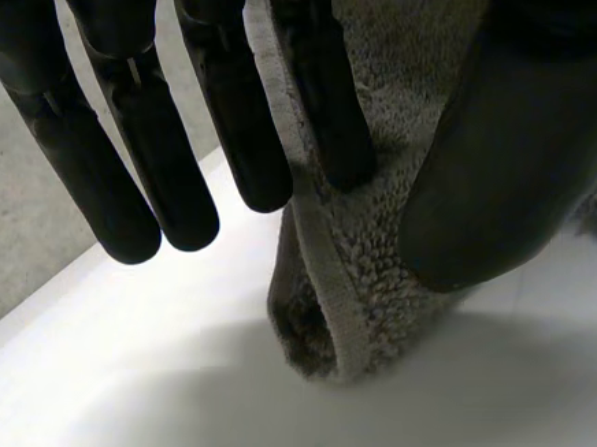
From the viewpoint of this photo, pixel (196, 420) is 196 millimeters away.
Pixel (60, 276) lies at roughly 560 millimeters from the camera.
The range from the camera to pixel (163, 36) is 793 millimeters.
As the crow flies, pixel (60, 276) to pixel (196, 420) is 422 millimeters.
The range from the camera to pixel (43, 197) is 603 millimeters.
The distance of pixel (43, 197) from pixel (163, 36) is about 320 millimeters.
